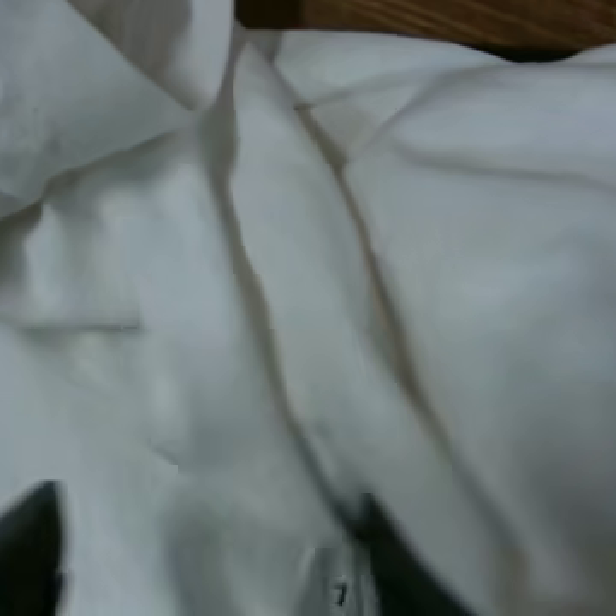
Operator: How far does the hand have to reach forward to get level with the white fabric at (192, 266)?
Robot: It's 36 mm.
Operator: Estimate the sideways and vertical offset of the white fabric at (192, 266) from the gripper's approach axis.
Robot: You'd move 7 mm to the left and 31 mm up.
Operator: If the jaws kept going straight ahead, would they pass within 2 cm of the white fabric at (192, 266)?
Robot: no
